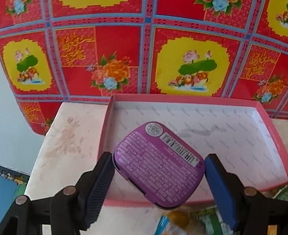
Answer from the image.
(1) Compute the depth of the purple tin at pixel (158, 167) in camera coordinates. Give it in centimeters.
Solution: The purple tin at pixel (158, 167) appears at a camera distance of 10.6cm.
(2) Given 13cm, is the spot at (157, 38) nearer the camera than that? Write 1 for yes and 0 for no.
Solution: 0
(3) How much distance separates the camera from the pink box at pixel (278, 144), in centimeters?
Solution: From where the picture was taken, the pink box at pixel (278, 144) is about 22.7cm away.
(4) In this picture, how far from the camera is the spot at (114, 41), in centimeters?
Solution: Relative to the camera, the spot at (114, 41) sits at a depth of 22.7cm.
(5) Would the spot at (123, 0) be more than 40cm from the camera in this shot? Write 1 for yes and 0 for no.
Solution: 0
